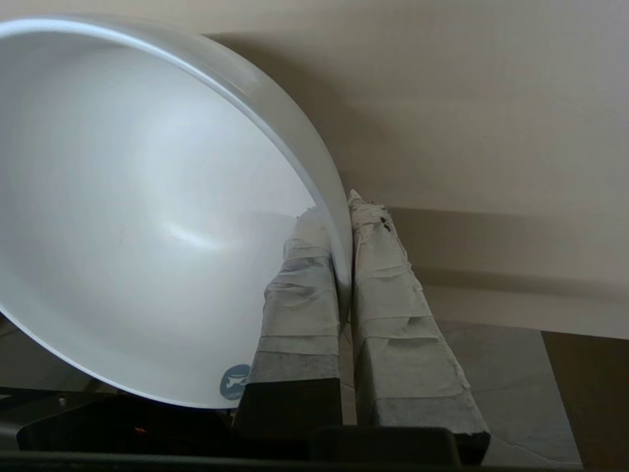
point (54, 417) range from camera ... 437 mm
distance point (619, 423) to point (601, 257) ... 346 mm
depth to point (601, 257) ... 171 mm
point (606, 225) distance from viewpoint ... 165 mm
